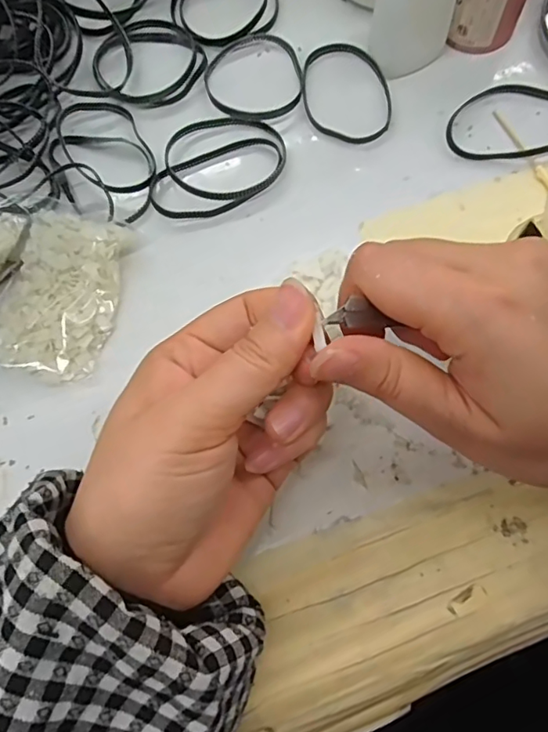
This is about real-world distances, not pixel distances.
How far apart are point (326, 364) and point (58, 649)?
11.0 centimetres

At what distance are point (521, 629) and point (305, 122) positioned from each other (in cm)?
26.8

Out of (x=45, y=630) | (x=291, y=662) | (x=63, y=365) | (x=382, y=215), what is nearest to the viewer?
(x=45, y=630)

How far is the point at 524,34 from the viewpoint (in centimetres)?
31.2

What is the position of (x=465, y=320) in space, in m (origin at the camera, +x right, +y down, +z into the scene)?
(0.057, -0.013, 0.159)

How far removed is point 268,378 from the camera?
0.550 ft

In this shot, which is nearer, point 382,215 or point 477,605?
point 477,605

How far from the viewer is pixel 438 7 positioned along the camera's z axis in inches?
10.92

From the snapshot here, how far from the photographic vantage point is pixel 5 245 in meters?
0.260

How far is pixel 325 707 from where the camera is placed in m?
0.208

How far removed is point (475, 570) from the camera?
22.4 centimetres

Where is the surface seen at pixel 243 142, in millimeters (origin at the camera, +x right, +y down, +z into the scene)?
(-17, -123, 294)

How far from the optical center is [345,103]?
29.9 centimetres

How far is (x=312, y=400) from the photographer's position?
7.35 inches

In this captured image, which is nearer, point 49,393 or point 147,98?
point 49,393

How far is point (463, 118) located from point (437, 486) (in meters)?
0.201

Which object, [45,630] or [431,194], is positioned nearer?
[45,630]

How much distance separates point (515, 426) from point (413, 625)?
0.100m

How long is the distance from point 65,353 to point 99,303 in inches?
1.13

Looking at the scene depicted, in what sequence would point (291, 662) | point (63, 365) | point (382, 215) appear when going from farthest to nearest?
1. point (382, 215)
2. point (63, 365)
3. point (291, 662)

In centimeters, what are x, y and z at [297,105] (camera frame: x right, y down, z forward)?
(1.3, -14.7, 30.1)

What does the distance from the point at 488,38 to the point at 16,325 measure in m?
0.299

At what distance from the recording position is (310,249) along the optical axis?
0.273m
